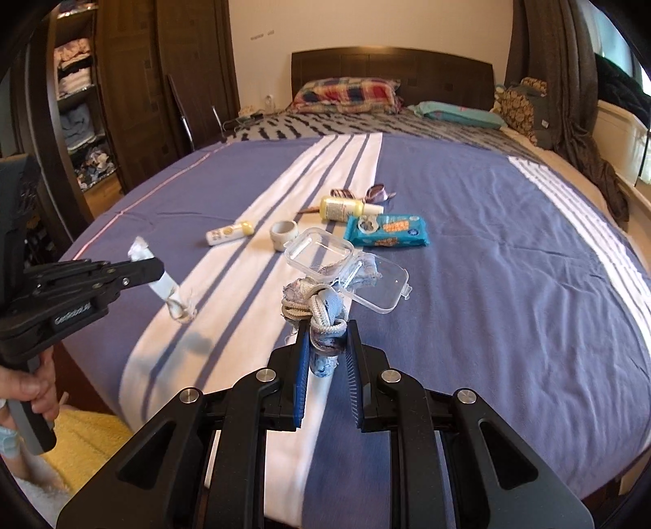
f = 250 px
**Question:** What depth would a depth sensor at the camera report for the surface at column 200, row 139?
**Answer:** 1.410 meters

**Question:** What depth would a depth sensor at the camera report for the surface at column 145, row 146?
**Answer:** 1.098 meters

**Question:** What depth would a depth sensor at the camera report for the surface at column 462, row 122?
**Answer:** 1.073 meters

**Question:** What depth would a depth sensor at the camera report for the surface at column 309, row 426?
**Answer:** 0.144 meters

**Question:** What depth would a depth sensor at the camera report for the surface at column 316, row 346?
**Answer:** 0.112 meters

